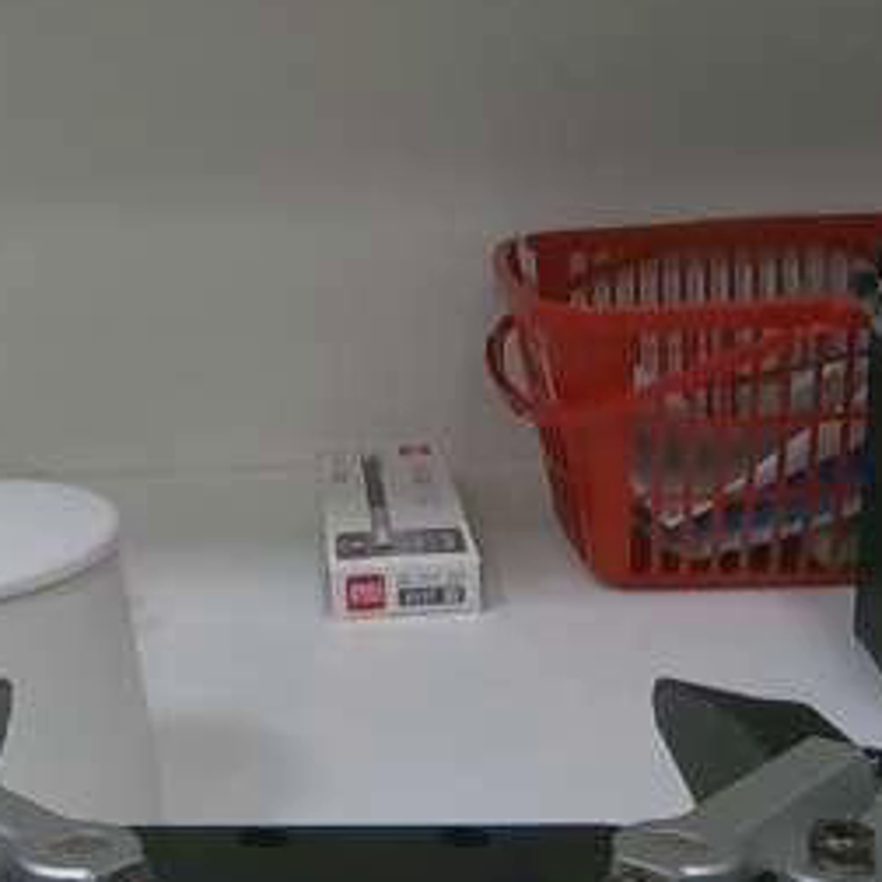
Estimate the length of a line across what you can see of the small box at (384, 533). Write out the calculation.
Actual span ≈ 5.7 cm
Edge pixels: (325, 538), (468, 526)
Apparent span = √((468 - 325)² + (538 - 526)²) = 144 px
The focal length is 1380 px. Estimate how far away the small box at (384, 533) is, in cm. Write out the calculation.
Distance = focal length · actual span / apparent span = 1380 · 5.7 / 144 = 54.6 cm
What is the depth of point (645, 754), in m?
0.418
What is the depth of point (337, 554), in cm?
53.2
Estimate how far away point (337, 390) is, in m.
0.689
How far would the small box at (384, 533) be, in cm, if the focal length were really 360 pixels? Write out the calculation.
Distance = focal length · actual span / apparent span = 360 · 5.7 / 144 = 14.2 cm
